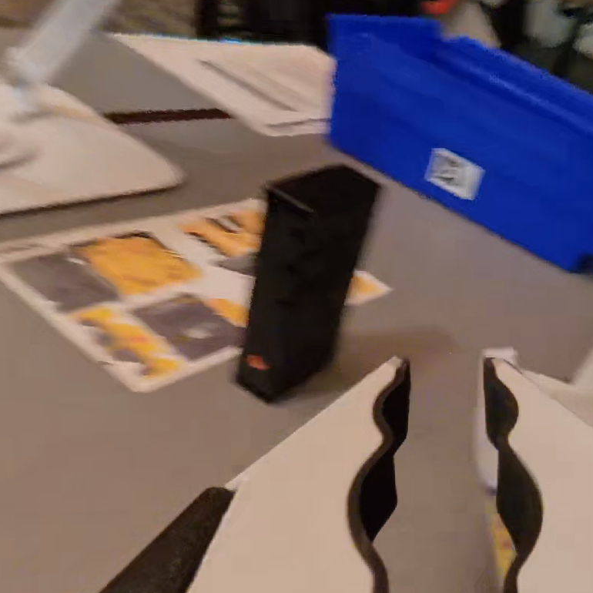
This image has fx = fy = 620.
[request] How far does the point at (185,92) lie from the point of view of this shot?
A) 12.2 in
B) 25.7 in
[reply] B
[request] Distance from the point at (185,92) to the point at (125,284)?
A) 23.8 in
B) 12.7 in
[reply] B
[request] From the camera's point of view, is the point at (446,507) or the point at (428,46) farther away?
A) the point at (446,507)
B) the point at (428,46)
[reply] B
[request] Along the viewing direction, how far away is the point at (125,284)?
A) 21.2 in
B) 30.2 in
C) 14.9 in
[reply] C
